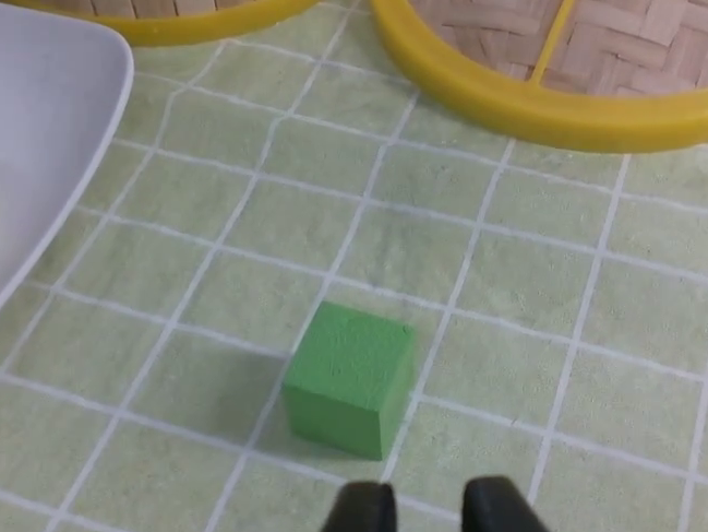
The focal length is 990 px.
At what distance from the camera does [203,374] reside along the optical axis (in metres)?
0.365

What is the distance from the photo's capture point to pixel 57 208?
0.402 metres

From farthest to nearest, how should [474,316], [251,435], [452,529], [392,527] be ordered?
[474,316] > [251,435] > [452,529] > [392,527]

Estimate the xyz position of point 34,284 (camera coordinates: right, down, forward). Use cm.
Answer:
(-12.5, 0.7, 39.2)

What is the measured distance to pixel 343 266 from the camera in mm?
395

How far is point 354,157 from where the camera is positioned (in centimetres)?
43.0

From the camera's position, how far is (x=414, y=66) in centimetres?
45.5

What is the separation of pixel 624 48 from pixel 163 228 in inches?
8.51

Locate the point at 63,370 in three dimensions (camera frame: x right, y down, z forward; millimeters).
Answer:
(-107, 39, 367)

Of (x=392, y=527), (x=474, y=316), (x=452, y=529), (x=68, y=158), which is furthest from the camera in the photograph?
(x=68, y=158)

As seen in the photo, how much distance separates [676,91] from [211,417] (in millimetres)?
244

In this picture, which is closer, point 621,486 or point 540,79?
point 621,486

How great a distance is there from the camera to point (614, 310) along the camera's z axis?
376 millimetres

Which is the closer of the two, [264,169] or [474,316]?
[474,316]

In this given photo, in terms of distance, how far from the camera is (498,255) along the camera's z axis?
1.295 feet

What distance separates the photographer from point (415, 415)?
1.151 feet

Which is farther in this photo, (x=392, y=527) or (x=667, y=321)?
(x=667, y=321)

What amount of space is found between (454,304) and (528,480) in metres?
0.078

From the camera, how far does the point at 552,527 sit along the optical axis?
323mm

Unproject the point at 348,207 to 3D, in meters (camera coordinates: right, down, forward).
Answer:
(-0.002, -0.025, 0.413)

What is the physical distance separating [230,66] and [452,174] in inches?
4.91

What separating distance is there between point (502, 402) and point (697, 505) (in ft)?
0.242

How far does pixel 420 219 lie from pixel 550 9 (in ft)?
0.403
